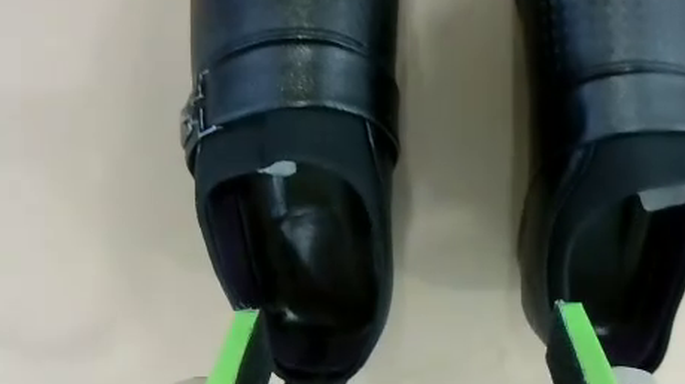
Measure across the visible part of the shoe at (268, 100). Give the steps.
True size ≈ 7.3 cm
Edges: (189, 100), (398, 100)
Size in the image = 398 - 189 = 209 px
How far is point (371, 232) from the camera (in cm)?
18.3
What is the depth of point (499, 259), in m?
0.289
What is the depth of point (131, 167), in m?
0.261
